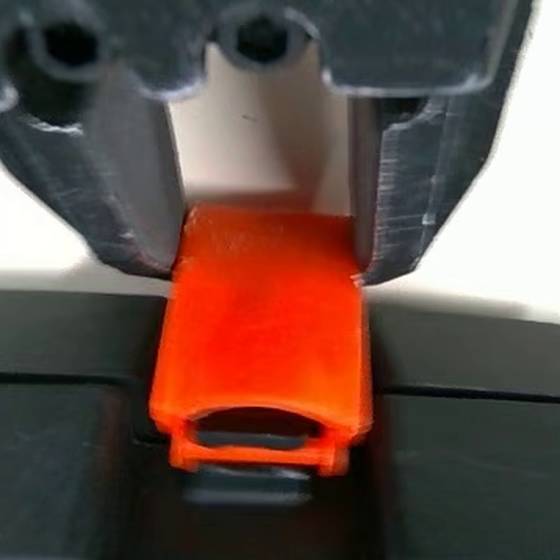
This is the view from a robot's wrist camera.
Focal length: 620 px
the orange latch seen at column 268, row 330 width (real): 1 inch
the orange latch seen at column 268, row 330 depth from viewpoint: 3 inches
